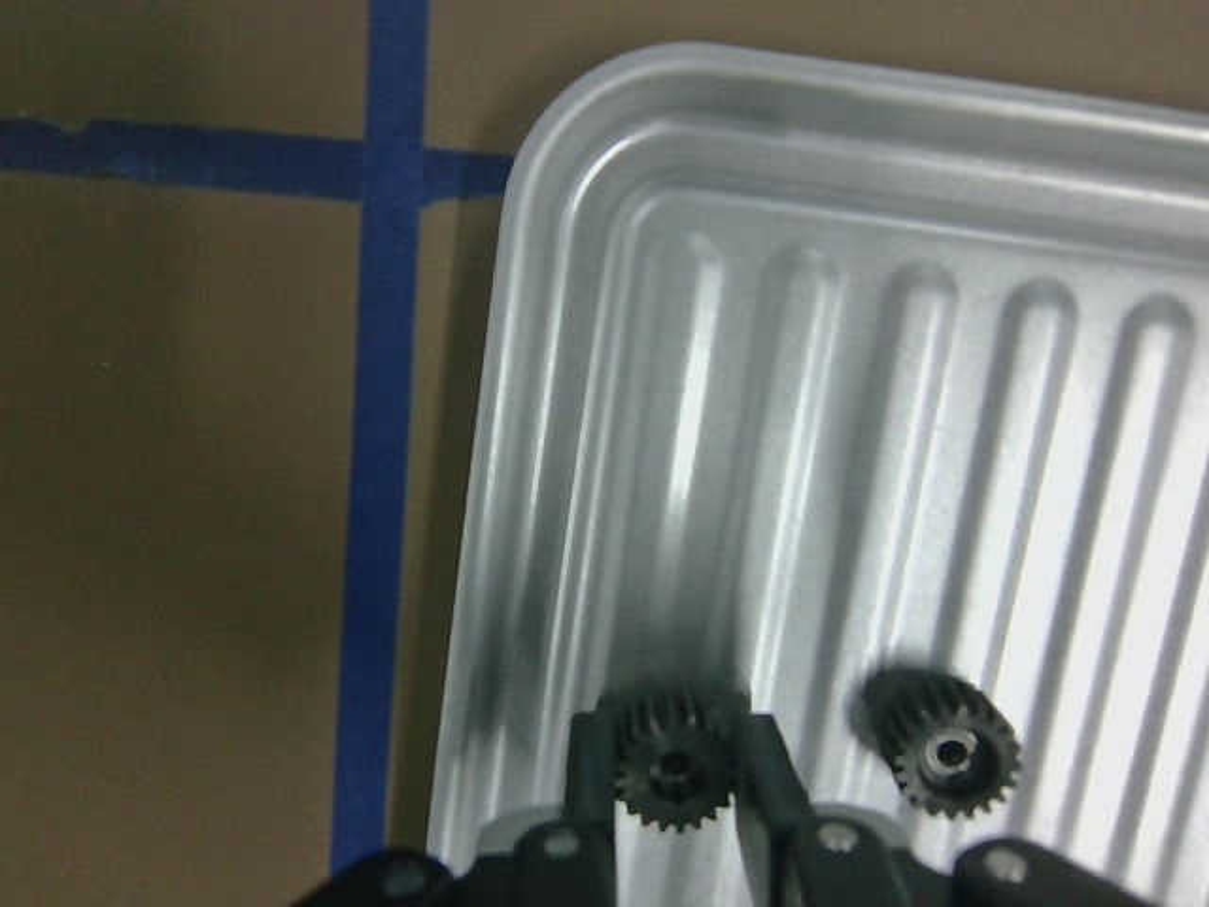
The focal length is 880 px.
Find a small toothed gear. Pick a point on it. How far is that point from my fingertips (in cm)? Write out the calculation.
Where the fingertips would meet: pixel (672, 770), depth ≈ 16.0 cm
Small toothed gear: pixel (951, 751), depth ≈ 15.1 cm
Forward = object depth - fingertip depth = 15.1 - 16.0 = -0.9 cm
Right of the fingertips ≈ 4.7 cm
Down from the fingertips ≈ -0.7 cm
Total distance = sqrt(forward^2 + right^2 + down^2) = sqrt((-0.9)^2 + 4.7^2 + (-0.7)^2) = 4.8 cm
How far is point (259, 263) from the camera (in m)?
0.15
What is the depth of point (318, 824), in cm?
16.5
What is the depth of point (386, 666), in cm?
16.0
